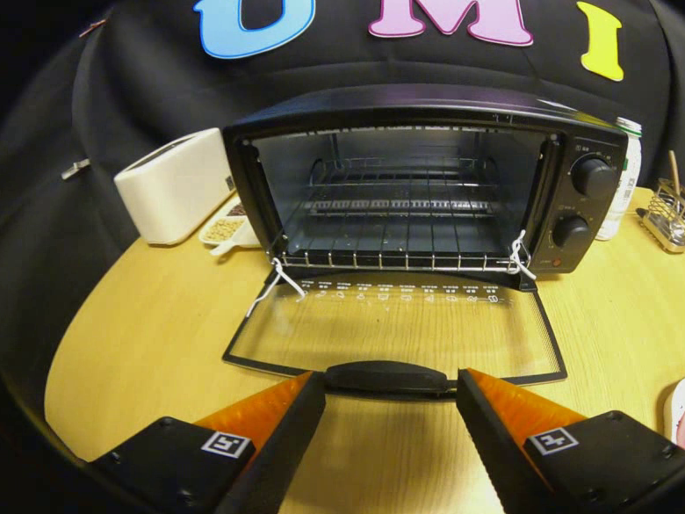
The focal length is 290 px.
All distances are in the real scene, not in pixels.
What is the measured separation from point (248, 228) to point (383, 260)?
24.4 cm

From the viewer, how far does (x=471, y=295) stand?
266mm

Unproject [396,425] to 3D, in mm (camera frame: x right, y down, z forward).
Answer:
(35, 149, 183)

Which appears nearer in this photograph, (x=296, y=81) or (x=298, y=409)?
(x=298, y=409)

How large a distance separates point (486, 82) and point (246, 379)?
0.73 metres

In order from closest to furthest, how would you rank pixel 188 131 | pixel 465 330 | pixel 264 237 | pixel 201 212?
1. pixel 465 330
2. pixel 264 237
3. pixel 201 212
4. pixel 188 131

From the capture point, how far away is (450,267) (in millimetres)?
248

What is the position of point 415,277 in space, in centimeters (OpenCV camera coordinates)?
(7.8, 2.5, 30.2)

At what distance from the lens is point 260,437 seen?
0.272 feet

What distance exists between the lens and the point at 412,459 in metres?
0.15

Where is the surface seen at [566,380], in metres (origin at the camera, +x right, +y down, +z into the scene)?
(0.182, 0.124, 0.166)

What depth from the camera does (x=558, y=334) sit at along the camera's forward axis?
205mm

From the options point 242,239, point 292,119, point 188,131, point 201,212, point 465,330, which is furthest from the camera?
point 188,131

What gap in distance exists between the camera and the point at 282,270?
288 mm

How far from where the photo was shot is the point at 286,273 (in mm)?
295

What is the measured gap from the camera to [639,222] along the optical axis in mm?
290

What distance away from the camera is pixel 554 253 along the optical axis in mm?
225

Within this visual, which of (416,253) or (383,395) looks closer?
(383,395)

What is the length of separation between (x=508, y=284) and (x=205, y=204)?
1.600 ft

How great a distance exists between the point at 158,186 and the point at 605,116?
100.6 cm

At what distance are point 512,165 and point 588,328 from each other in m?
0.21

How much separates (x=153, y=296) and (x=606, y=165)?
56.7cm
